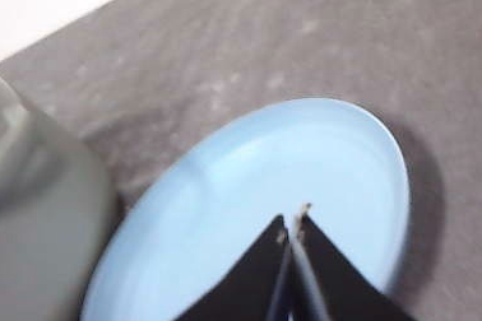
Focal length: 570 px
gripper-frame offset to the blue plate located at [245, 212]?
left 2.8 cm; down 10.8 cm; forward 19.2 cm

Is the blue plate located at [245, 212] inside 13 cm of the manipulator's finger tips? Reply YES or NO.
NO

